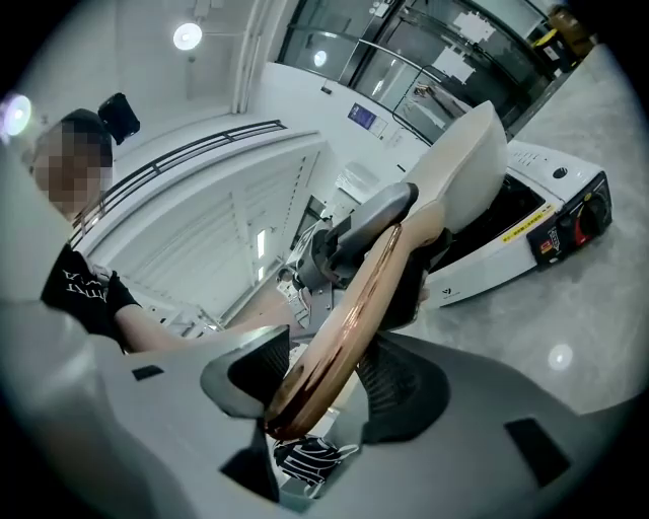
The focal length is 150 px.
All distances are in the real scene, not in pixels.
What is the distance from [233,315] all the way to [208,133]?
217.01 inches

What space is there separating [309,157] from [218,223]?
2162mm

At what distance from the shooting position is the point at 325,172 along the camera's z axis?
9.770ft

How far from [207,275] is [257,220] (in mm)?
1552

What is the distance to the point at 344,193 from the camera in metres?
2.704

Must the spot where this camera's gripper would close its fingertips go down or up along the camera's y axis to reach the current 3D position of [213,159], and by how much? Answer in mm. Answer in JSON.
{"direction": "up", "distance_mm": 1089}

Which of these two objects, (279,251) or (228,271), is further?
(279,251)

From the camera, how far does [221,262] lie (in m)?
2.899

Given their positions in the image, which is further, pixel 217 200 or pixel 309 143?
pixel 309 143

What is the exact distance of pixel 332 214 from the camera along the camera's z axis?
312.6 cm

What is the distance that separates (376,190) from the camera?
2.404m

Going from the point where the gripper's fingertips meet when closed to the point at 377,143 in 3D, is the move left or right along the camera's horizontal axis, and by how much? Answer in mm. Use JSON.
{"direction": "right", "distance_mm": 844}

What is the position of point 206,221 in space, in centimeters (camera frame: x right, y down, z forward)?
(-167.0, -46.8, 180.6)

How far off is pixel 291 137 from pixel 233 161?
111.4 cm

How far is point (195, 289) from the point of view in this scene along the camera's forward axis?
2508 millimetres

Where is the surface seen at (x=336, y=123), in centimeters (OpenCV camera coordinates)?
(17.4, -228.3, 217.7)

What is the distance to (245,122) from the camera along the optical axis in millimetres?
2412

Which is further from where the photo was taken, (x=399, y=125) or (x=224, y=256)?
(x=224, y=256)

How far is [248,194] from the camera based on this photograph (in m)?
2.267

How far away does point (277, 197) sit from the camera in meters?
3.169

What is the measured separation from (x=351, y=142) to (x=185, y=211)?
2.637 meters

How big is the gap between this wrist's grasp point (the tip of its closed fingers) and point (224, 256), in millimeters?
3482

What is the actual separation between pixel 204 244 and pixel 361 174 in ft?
9.335

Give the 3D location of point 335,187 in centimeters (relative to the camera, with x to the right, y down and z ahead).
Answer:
(17.9, -134.1, 288.0)

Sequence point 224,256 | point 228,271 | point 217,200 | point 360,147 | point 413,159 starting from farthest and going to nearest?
point 228,271 > point 224,256 > point 360,147 > point 413,159 > point 217,200

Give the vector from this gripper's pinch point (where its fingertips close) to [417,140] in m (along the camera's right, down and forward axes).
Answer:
(1.363, -1.760, 1.666)

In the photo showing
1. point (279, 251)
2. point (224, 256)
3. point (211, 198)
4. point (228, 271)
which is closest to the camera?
point (211, 198)
